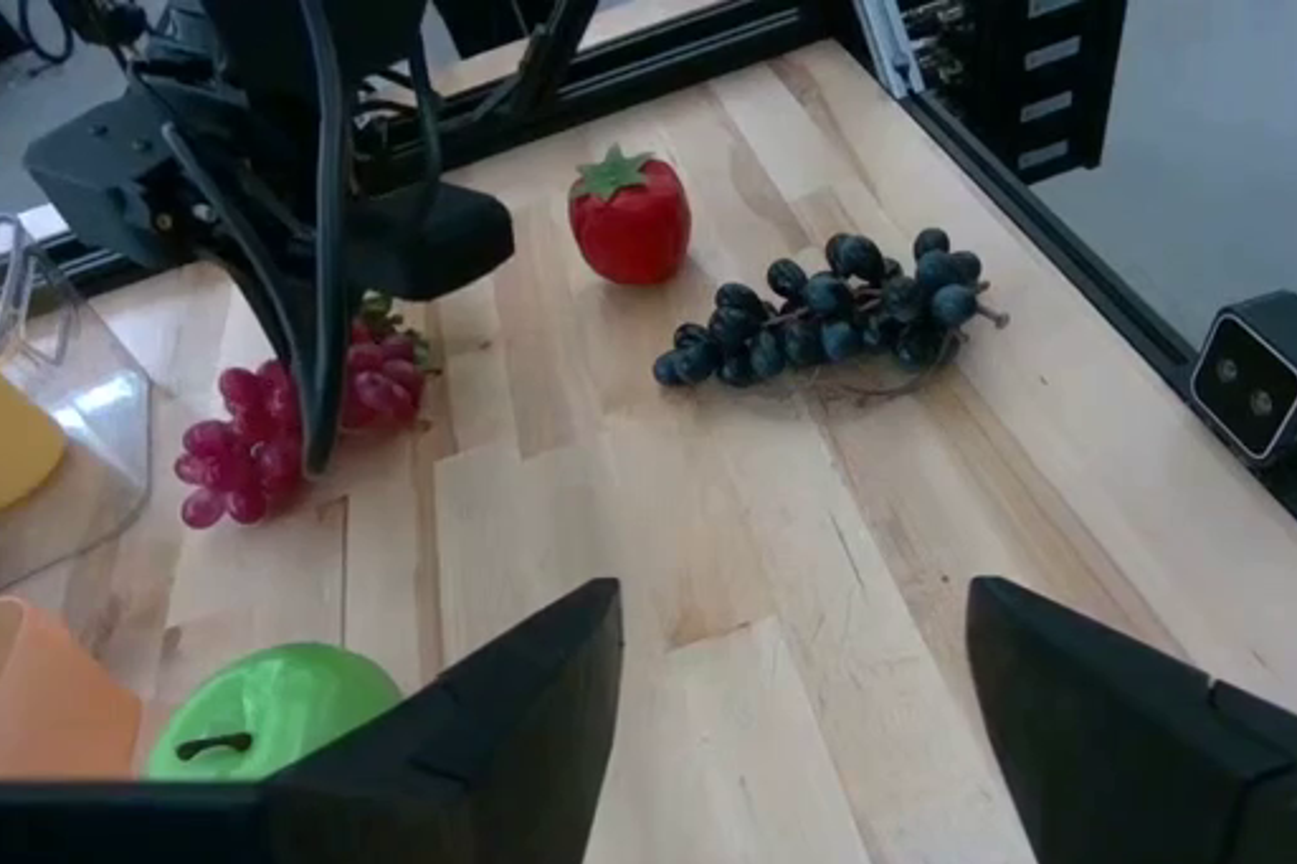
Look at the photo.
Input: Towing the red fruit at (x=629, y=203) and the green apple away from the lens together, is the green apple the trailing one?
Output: Yes.
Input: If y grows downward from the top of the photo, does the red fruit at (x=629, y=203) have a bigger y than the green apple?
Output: No.
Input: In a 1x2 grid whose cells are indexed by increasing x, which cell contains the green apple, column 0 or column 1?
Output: Column 0.
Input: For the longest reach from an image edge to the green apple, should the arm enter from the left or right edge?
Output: Right.
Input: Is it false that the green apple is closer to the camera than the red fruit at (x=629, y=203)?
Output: No.
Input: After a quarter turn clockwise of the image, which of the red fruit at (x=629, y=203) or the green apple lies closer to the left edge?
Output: The green apple.
